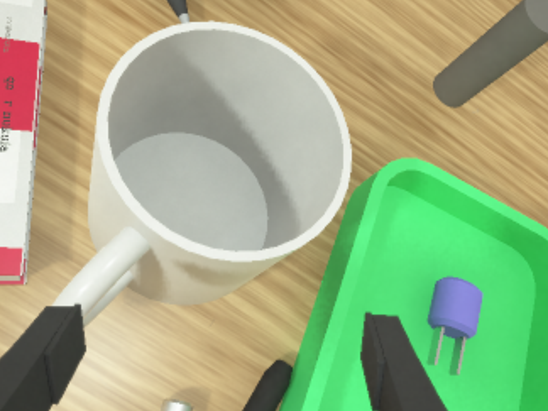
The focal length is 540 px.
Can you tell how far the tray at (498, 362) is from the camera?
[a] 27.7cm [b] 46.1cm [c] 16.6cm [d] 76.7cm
a
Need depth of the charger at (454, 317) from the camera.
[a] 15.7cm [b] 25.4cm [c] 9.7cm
b
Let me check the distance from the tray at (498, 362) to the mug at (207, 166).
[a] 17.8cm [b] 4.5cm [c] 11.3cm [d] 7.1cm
a
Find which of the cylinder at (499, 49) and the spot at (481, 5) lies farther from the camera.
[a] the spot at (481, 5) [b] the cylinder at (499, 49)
a
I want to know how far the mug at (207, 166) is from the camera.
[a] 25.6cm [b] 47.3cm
a
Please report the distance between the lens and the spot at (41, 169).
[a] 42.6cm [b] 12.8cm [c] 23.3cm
c
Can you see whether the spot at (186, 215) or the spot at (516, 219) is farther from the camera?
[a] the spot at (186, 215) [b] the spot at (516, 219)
b
